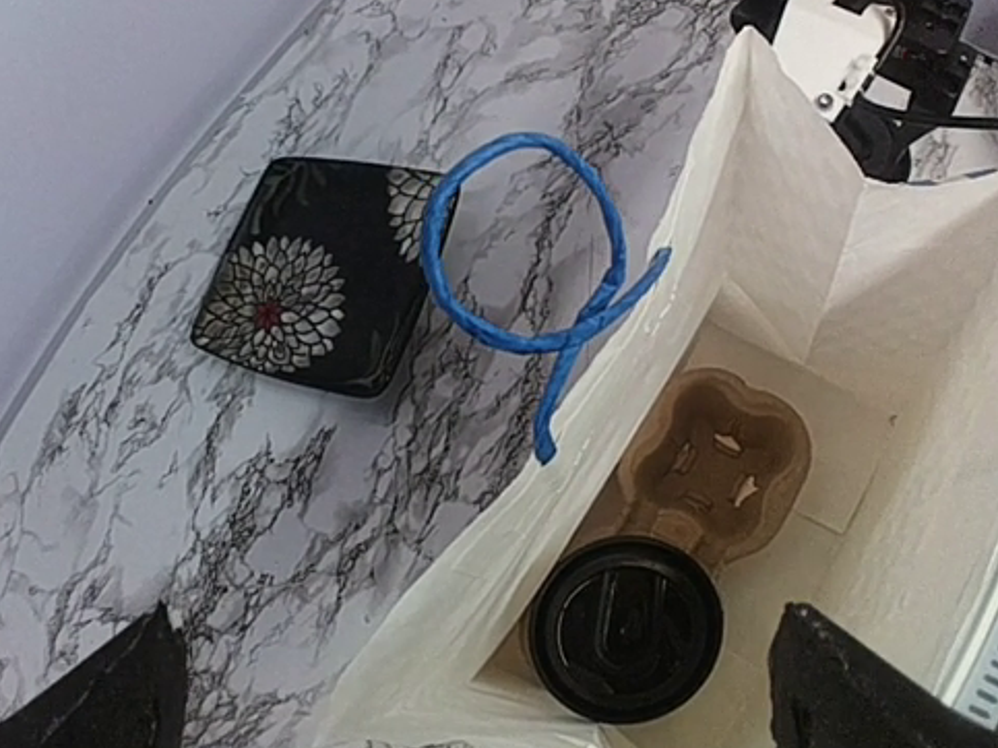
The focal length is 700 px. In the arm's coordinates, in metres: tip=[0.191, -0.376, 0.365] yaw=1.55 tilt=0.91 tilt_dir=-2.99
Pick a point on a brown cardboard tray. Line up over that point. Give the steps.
Brown cardboard tray: at (726, 439)
Spot straight below the gripper: (589, 631)
Error right in the picture ≈ 0.084 m
Error up in the picture ≈ 0.108 m
Picture right, in the arm's axes = (cos(yaw), sin(yaw)) = (cos(1.55), sin(1.55)) = (0.021, 1.000)
Picture up, in the arm's axes = (-sin(yaw), cos(yaw)) = (-1.000, 0.021)
Move = error right × picture right + error up × picture up = 0.084 × (0.021, 1.000) + 0.108 × (-1.000, 0.021) = (-0.106, 0.086) m
Target = tip + move = (0.191, -0.376) + (-0.106, 0.086) = (0.085, -0.290) m
Length of the move = √((-0.106)² + 0.086²) = 0.136 m
Lined up already (within 0.02 m)? 0.136 ≥ 0.02, so no
